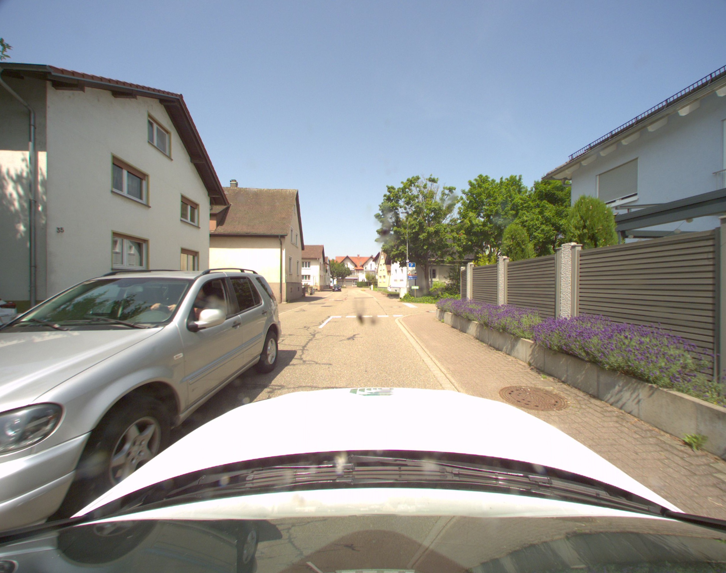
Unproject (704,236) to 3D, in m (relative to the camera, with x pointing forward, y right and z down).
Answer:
(2.85, 3.53, -0.50)

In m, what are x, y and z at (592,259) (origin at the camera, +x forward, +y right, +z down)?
(4.29, 3.54, -0.39)

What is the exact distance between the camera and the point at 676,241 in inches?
123

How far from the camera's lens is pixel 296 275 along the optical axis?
2673 centimetres

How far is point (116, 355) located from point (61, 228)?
952cm

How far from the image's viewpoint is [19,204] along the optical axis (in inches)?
296

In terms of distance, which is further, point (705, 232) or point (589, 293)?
point (589, 293)

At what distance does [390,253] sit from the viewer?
24.8 meters

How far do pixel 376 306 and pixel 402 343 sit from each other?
11328 mm

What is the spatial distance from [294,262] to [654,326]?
81.1 ft

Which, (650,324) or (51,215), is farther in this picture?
(51,215)

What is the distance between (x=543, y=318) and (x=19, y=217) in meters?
13.4

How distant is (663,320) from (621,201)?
817 centimetres

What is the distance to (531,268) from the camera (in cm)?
586

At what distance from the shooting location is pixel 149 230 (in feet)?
38.6

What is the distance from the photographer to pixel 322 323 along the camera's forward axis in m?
10.6

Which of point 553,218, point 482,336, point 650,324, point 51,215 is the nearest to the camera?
point 650,324

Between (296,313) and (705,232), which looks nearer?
(705,232)

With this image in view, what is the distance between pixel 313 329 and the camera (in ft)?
30.0

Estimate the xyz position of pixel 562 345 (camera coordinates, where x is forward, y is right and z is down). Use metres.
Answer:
(3.81, 2.72, 0.83)

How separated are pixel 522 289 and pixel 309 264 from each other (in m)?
47.6

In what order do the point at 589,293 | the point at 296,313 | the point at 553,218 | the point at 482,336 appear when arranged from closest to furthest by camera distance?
1. the point at 589,293
2. the point at 482,336
3. the point at 296,313
4. the point at 553,218

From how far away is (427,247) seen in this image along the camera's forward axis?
21776mm
